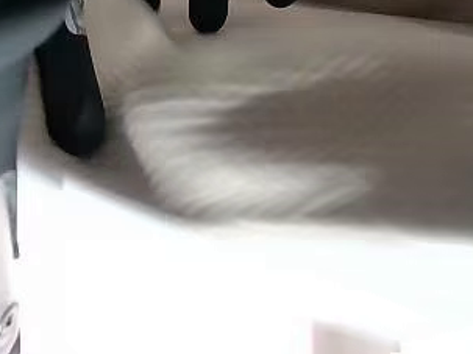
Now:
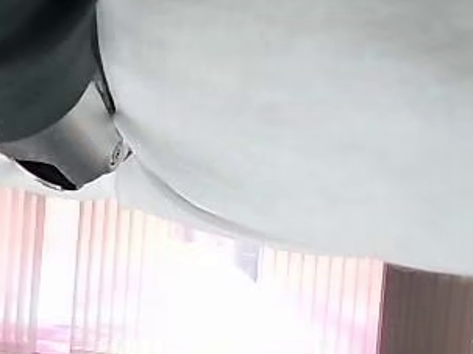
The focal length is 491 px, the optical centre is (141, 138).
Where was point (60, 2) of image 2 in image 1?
moved
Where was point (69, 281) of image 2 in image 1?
out of view
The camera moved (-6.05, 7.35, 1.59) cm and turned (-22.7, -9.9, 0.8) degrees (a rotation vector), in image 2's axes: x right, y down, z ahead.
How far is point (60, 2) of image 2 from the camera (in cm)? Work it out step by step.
Match in image 1: it moved, so can't triangulate
Estimated depth ≈ 8.6 cm
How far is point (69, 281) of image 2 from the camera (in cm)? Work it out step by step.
Match in image 1: out of view, so can't triangulate
Estimated depth ≈ 160.8 cm
